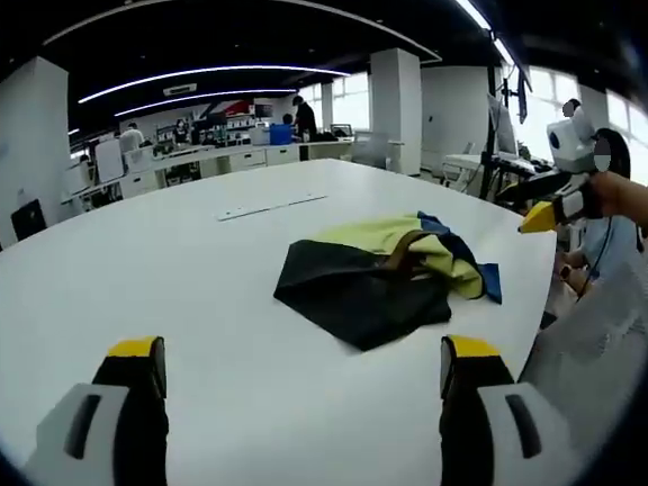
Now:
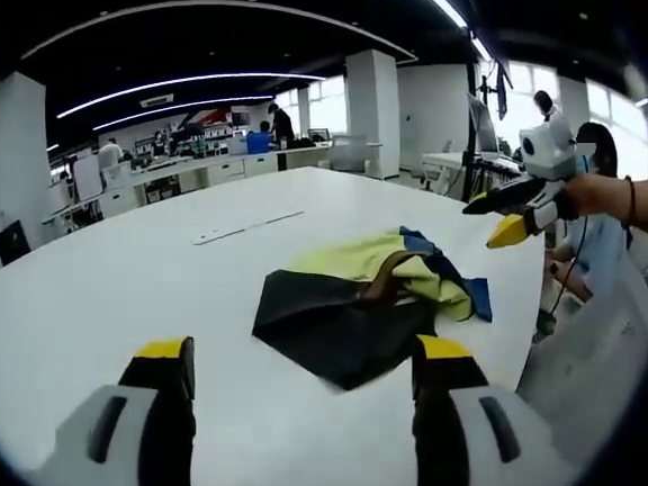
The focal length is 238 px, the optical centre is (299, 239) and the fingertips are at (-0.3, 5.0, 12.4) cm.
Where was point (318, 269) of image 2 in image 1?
[340, 240]
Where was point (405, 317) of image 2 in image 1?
[420, 290]
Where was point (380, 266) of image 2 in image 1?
[398, 241]
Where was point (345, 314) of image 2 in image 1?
[364, 281]
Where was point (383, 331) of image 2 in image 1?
[398, 299]
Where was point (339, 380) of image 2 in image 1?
[356, 342]
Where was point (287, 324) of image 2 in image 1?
[308, 287]
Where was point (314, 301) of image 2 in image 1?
[335, 267]
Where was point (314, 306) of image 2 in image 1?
[335, 272]
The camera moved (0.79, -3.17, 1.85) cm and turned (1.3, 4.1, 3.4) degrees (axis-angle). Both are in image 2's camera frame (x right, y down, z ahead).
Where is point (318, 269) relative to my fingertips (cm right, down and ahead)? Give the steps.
Match in image 1: (340, 240)
Lens distortion: small
Without the rotation = (340, 240) rotated by (-1.3, -4.1, -3.4) degrees = (323, 243)
Parallax in y = 243 - 269 = -26 px
Pixels from centre = 243 - 239 = 4 px
Depth = (focal length * move down - pixels from centre * move ahead) / parallax = (238 * (-3.17) - 4 * 1.85) / (-26) = (-754.46 - 7.4) / (-26) = -761.86 / (-26) = 29.3 cm
Right of the camera = (x - centre x) * depth / focal length = (318 - 299) * 29.3 / 238 = 2.3 cm
Down from the camera = (y - centre y) * depth / focal length = (269 - 239) * 29.3 / 238 = 3.7 cm
From the fingertips = (right, down, depth) - fingertips = (2.3, 3.7, 29.3) - (-0.3, 5.0, 12.4) = (2.6, -1.3, 16.9) cm
Between the fingers? no
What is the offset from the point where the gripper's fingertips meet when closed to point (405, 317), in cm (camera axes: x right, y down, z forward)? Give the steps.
Match in image 1: (420, 290)
Lens distortion: too large to triangulate
Depth by eye: about 24.0 cm
Right of the camera: about 12.0 cm
Down from the camera: about 8.9 cm
From the fingertips = (right, down, depth) - fingertips = (12.0, 8.9, 24.0) - (-0.3, 5.0, 12.4) = (12.3, 3.9, 11.6) cm
Between the fingers? no
